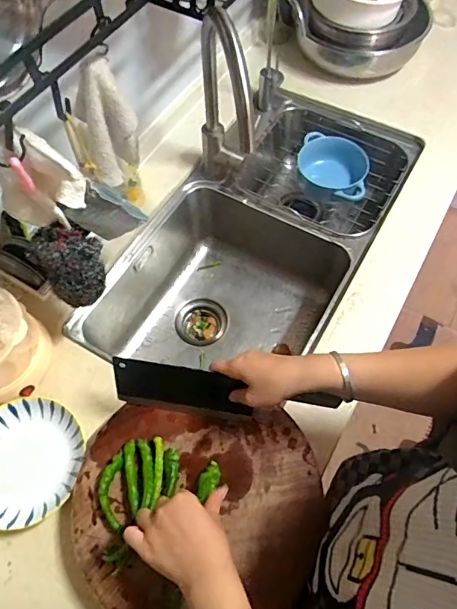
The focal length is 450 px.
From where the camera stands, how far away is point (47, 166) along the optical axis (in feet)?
1.663

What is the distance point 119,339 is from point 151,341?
0.068 metres

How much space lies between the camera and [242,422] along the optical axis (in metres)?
0.631

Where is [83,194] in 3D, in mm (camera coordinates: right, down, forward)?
(-194, -147, 608)

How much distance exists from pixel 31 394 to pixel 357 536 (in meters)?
0.490

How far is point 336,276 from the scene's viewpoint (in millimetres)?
908

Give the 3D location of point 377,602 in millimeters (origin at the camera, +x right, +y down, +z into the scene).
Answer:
(118, 235, 359)

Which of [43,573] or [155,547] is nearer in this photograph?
[155,547]

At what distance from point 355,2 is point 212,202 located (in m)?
0.487

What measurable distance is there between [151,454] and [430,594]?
378 millimetres

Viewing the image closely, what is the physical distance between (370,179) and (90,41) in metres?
0.682

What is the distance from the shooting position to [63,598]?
58.0 centimetres

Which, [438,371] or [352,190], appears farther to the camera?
[352,190]

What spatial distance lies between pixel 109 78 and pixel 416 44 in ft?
2.434

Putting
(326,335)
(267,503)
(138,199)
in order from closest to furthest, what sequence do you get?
(267,503)
(326,335)
(138,199)

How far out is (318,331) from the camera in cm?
76.4

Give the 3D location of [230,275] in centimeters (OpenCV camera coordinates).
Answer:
(0.5, -6.7, 103.8)

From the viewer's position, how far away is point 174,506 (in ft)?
1.604

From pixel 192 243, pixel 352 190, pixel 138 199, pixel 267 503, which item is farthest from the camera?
pixel 192 243

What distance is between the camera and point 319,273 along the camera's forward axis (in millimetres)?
945

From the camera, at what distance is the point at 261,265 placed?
1.024 m

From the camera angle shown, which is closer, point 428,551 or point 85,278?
point 428,551

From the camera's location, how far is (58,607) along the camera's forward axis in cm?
57.5
